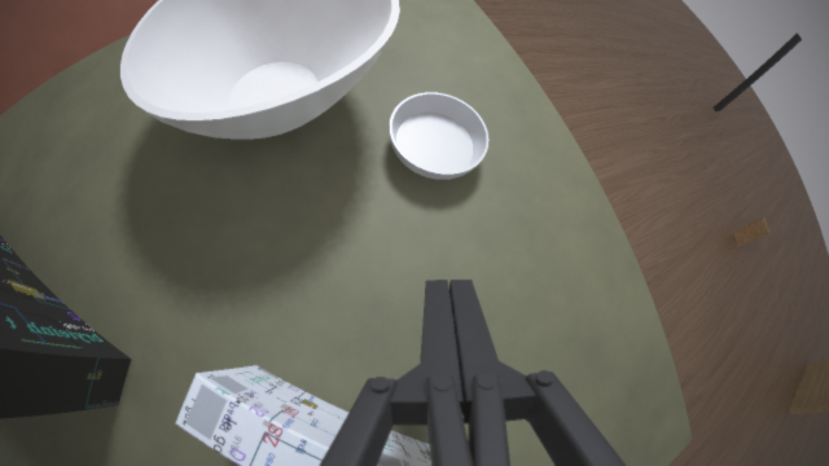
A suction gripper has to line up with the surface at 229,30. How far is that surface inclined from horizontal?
56°
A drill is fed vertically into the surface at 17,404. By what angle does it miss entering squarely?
90°
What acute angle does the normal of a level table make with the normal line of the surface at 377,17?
67°
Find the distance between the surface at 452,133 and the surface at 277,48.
6 inches
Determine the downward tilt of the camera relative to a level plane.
69°
